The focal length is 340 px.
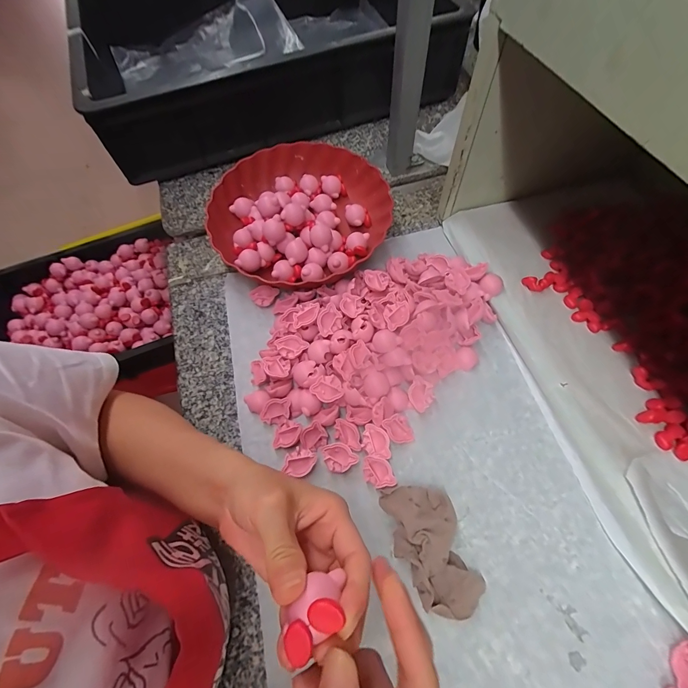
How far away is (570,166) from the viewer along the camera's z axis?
44.6 centimetres

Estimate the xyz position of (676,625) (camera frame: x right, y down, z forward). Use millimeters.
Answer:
(279, 236, 287)

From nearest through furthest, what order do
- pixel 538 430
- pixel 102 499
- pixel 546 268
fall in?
pixel 102 499, pixel 538 430, pixel 546 268

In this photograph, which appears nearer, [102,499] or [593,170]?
[102,499]

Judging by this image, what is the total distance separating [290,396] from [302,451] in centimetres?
5.9

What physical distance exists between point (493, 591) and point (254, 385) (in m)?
0.306

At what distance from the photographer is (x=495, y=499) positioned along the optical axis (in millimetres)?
338

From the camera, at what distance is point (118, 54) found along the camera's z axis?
30.31 inches

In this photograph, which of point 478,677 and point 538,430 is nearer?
point 478,677

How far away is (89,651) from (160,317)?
594 mm

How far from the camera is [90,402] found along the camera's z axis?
0.288 metres

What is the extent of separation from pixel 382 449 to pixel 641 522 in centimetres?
23.5

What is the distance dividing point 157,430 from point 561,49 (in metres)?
0.435

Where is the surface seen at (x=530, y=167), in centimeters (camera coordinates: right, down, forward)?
(24.1, -22.8, 44.1)

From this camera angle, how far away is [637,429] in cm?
33.9

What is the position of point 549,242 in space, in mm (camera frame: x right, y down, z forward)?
(268, -132, 445)

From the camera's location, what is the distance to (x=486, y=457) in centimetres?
35.6

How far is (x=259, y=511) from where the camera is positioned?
200mm

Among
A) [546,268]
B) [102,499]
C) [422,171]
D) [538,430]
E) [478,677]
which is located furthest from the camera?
[422,171]

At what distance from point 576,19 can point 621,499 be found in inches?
15.23

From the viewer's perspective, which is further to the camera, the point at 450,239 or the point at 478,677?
the point at 450,239

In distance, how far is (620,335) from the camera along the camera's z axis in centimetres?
38.6

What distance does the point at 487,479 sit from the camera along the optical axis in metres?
0.347
